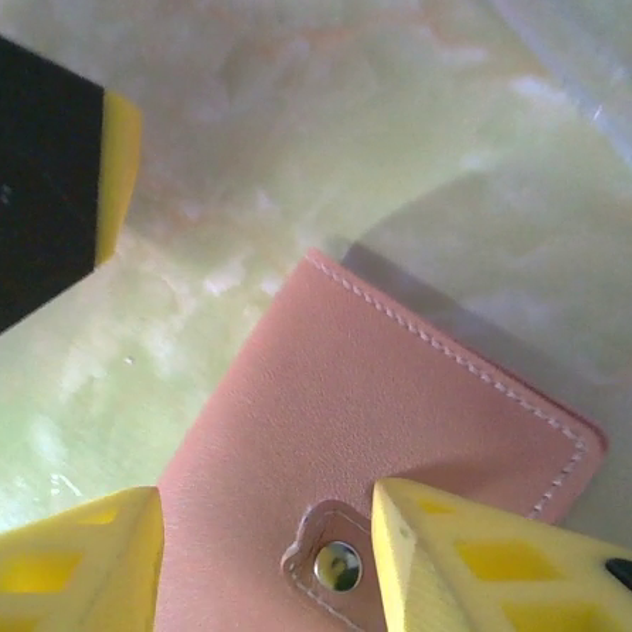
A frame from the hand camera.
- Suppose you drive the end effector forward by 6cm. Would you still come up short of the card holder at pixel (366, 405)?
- No
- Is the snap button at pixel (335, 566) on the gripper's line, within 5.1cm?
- Yes
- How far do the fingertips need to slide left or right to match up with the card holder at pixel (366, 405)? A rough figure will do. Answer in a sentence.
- The side-to-side move that centers the gripper on the card holder at pixel (366, 405) is 2cm to the right.
